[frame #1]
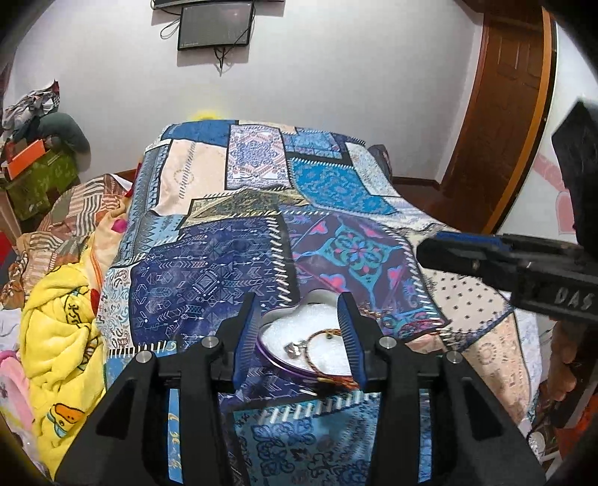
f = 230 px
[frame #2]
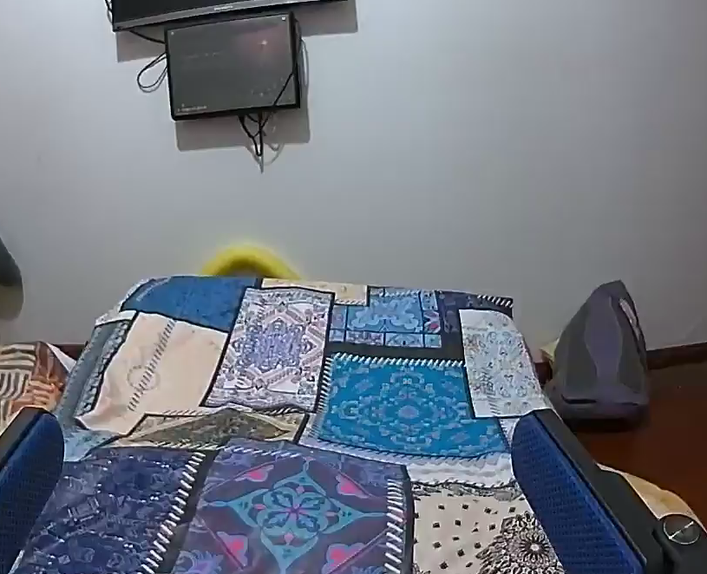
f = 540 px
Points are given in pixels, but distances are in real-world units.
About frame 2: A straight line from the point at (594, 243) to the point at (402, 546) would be 152 cm long.
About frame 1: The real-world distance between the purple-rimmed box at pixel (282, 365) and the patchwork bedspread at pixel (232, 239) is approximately 18 cm.
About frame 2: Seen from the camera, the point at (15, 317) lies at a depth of 176 cm.
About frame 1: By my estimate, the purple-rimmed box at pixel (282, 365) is 17 cm from the camera.
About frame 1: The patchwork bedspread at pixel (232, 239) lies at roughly 29 cm from the camera.
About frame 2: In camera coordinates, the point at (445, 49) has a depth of 149 cm.
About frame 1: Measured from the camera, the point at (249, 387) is 17 cm away.
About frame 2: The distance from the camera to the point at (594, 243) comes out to 168 cm.
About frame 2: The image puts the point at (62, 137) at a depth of 156 cm.
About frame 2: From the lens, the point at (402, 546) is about 42 cm away.
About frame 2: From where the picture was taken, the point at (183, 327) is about 90 cm away.
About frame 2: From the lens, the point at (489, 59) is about 150 cm away.
